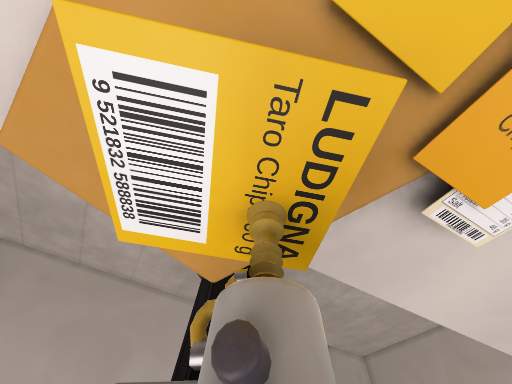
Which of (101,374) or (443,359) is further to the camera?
(443,359)

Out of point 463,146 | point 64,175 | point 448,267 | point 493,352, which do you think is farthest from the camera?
point 493,352

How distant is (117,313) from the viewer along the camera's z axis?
1.503 metres

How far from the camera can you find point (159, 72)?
84 millimetres

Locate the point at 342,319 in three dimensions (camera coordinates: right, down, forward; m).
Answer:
(0.826, 1.218, 1.901)

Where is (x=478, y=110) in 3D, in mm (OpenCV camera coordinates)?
(186, -68, 166)

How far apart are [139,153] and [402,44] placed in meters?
0.193

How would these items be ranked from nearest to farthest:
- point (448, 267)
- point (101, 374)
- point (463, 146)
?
point (463, 146) → point (448, 267) → point (101, 374)

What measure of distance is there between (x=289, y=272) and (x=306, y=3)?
5.284ft

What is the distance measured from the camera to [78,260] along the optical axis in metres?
1.587

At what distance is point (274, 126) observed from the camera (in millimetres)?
93

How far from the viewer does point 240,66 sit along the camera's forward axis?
0.266 ft

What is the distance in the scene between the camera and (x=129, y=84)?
8.7 cm

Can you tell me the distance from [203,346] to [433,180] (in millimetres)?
306

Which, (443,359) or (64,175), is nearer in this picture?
(64,175)

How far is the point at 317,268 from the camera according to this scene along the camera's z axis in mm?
351

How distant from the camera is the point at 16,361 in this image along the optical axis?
3.697ft

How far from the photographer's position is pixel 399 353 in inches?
80.84

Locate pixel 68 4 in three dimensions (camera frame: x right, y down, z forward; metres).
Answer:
(-0.069, -0.069, 0.073)

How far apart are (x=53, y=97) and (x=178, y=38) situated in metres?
0.201

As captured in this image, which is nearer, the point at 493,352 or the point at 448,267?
the point at 448,267

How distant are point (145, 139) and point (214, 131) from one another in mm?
36

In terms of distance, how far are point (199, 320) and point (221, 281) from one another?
1.068 m
